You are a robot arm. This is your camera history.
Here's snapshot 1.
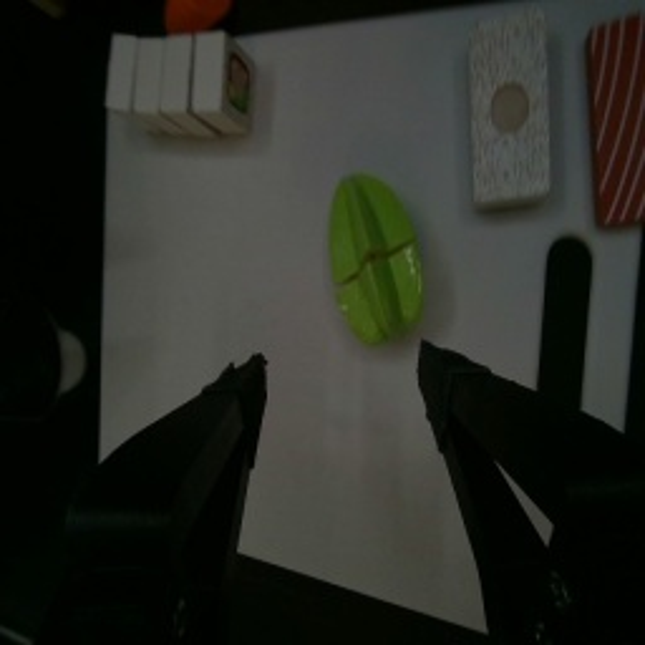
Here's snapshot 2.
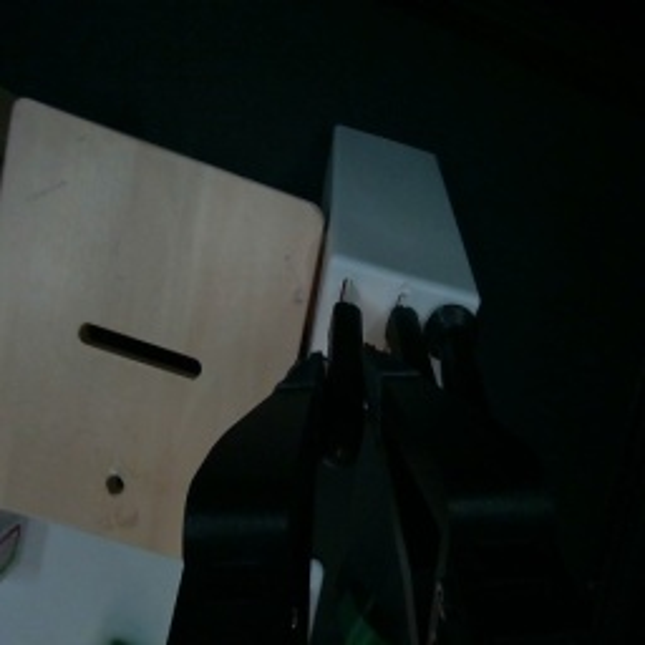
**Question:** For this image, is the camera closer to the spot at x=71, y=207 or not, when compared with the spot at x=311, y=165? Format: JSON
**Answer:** {"answer": true}

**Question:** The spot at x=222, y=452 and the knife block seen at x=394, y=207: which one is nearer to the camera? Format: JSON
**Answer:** {"answer": "spot at x=222, y=452"}

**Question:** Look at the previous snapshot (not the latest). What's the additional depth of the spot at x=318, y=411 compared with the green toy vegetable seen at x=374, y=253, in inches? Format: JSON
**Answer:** {"answer_in": 2.5}

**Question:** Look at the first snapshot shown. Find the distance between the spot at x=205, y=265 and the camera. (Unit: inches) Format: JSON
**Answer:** {"answer_in": 10.9}

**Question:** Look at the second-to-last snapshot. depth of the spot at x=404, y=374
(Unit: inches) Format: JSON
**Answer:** {"answer_in": 9.3}

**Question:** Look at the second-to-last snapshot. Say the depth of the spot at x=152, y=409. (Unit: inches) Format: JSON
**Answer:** {"answer_in": 11.6}

